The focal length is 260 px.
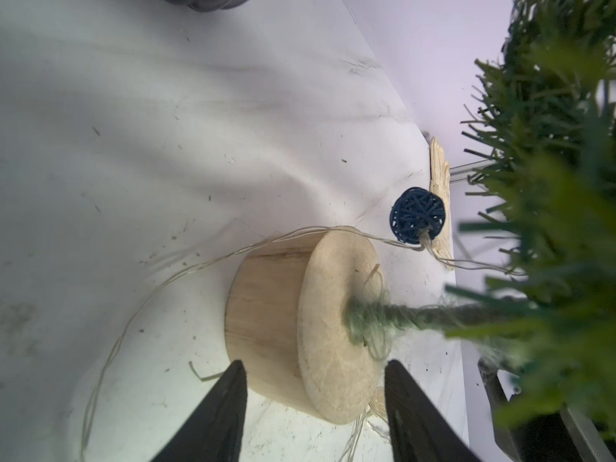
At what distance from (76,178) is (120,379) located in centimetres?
7.1

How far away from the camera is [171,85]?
0.127 meters

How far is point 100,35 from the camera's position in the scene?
10.7 centimetres

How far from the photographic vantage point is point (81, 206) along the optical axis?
0.319 feet

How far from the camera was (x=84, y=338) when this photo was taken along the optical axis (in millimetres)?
94

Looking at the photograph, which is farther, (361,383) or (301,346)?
(361,383)

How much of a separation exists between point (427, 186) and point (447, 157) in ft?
0.649

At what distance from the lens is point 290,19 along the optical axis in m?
0.206

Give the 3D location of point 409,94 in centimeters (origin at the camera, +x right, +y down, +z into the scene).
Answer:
(18.0, -22.6, 44.8)

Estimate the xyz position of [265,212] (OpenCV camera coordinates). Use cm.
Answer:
(-2.6, -1.1, 16.4)

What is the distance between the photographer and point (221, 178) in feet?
0.469

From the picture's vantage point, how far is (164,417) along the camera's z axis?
11.1cm

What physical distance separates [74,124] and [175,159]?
0.036 metres

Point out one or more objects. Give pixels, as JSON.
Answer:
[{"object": "blue ball", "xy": [416, 218]}]

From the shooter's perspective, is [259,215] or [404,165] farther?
[404,165]

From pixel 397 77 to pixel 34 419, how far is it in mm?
496

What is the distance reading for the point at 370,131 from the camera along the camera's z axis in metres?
0.308

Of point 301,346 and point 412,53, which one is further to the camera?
point 412,53
